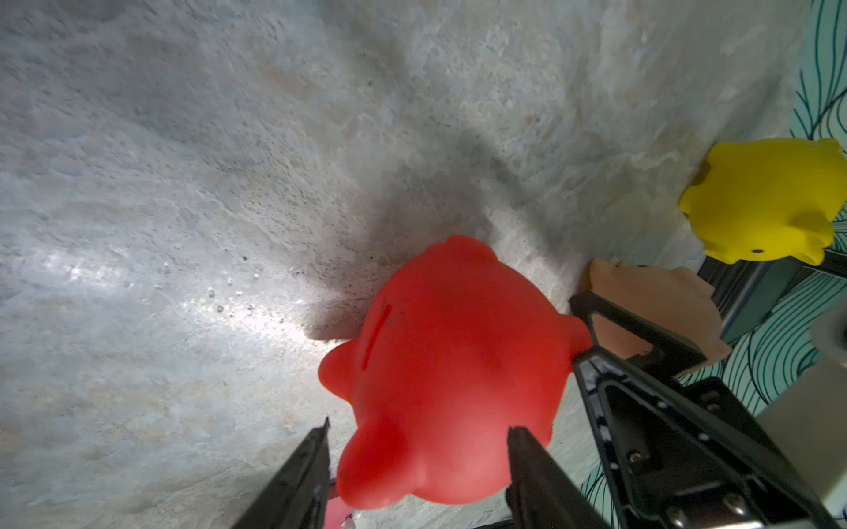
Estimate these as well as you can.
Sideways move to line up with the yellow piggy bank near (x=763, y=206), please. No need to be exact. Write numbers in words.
Thirty-two centimetres right

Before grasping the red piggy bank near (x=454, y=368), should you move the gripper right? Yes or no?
Yes

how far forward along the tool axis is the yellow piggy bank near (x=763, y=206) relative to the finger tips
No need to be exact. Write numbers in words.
Twenty-one centimetres

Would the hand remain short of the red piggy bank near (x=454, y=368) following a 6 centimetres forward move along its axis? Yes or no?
No

